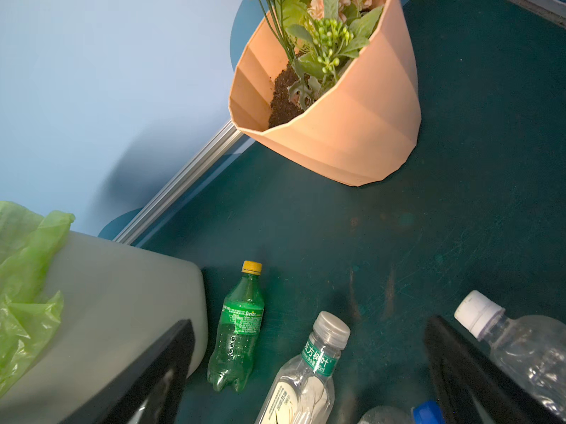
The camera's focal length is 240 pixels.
Suppose the yellow cap at (x=252, y=268) and the white cap at (x=478, y=314) were shifted, keeping their distances from the camera, so it looked straight through both. Which would be in front, the white cap at (x=478, y=314) or the yellow cap at (x=252, y=268)?
=> the white cap
Would nudging the yellow cap at (x=252, y=268) rightward in the camera's view give it more room from the white cap at (x=478, y=314)?
=> no
Seen from behind a backlit sign showing this photo, does the yellow cap at (x=252, y=268) appear to the left or right of the white cap at (x=478, y=314)?
=> right
When painting this scene from back to front, would the white cap at (x=478, y=314) be painted after the yellow cap at (x=252, y=268)?
=> yes
